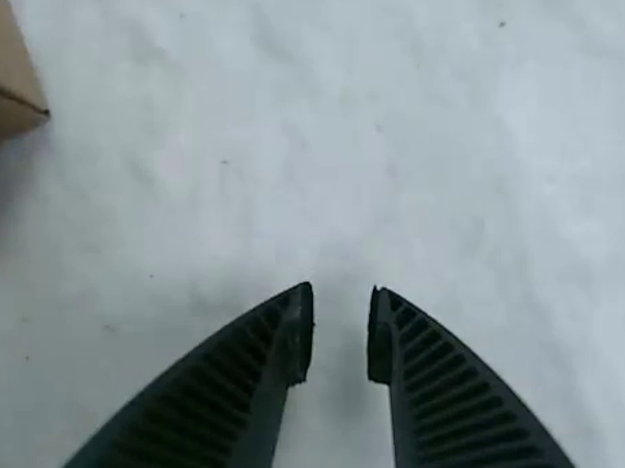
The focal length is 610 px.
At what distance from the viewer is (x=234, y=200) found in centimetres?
14.9

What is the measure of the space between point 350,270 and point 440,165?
1.28 inches

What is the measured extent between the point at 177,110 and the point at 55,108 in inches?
1.22

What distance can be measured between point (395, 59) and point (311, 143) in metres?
0.028

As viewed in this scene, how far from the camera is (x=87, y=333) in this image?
0.152 meters

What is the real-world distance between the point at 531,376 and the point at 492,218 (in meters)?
0.037

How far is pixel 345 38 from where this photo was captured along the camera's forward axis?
0.148 metres

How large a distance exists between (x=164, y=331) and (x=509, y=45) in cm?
10.6

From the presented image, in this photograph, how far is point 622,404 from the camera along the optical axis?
13.3cm

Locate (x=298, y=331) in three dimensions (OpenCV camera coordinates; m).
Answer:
(-0.003, 0.020, 0.123)

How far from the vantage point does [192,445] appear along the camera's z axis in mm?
91

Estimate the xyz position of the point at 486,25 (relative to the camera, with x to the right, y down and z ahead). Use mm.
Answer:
(41, -49, 143)

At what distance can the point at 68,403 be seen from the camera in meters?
0.152

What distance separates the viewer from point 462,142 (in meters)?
0.142

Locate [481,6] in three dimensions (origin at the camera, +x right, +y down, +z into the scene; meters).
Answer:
(0.040, -0.054, 0.144)

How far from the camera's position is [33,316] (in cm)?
15.5

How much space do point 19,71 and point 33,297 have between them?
5.4 centimetres

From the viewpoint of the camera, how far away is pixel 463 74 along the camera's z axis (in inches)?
5.65
